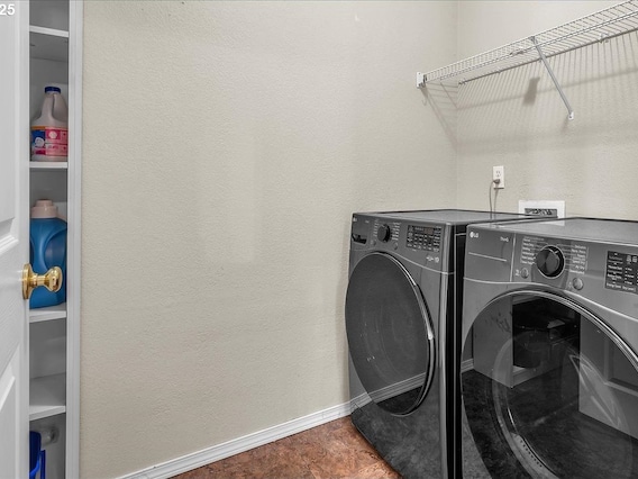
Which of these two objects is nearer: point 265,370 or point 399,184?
point 265,370

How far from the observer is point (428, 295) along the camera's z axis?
1388 mm

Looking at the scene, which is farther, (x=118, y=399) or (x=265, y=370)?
(x=265, y=370)

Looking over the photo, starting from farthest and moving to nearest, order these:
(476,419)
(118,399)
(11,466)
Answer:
(118,399) → (476,419) → (11,466)

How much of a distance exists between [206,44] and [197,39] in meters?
0.04

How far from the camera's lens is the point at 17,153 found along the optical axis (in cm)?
73

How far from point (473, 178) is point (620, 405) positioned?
4.85ft

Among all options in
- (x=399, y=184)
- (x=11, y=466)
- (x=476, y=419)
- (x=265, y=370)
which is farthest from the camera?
(x=399, y=184)

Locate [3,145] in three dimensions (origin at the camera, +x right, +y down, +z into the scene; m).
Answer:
(-0.50, -0.15, 0.64)

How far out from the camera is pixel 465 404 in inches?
50.1

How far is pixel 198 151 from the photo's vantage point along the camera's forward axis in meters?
1.59

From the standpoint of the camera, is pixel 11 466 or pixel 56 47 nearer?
pixel 11 466

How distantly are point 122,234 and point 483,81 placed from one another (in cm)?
191

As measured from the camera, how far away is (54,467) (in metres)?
1.48

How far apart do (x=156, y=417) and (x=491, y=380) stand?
1243 millimetres

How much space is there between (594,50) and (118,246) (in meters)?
2.02

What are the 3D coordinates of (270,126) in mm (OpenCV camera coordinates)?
(-212, -489, 1731)

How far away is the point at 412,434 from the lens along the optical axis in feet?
4.83

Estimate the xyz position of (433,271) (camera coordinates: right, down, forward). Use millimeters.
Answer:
(393, 111, 1373)

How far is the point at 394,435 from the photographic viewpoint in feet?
5.18

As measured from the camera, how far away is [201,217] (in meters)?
1.61

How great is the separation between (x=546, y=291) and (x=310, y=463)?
1.19 meters

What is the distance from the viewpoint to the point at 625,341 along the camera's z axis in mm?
872
